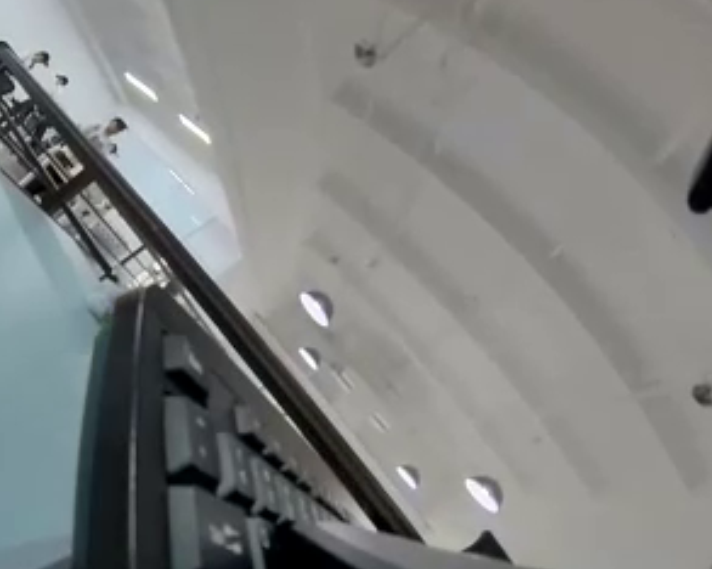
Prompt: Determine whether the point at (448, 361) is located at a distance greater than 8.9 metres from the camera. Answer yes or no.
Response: no

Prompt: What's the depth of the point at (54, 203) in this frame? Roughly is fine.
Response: roughly 1.1 metres

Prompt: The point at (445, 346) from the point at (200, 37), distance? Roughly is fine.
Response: roughly 4.3 metres

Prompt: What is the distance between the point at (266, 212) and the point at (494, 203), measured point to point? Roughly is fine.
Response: roughly 3.0 metres

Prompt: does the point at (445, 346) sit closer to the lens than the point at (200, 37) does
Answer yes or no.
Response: no

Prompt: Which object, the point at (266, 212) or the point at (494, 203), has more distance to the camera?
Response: the point at (266, 212)

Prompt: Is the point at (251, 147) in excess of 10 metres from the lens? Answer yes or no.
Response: no

